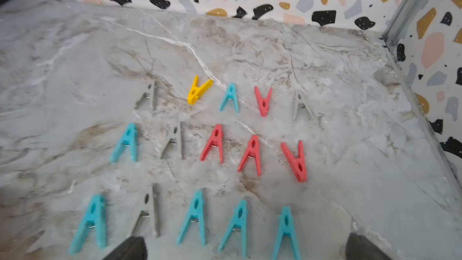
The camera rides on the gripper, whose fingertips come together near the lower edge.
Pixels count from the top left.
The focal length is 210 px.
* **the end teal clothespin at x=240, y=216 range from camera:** 24.6 cm
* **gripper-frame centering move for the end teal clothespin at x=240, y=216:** 1.0 cm left, 11.0 cm down
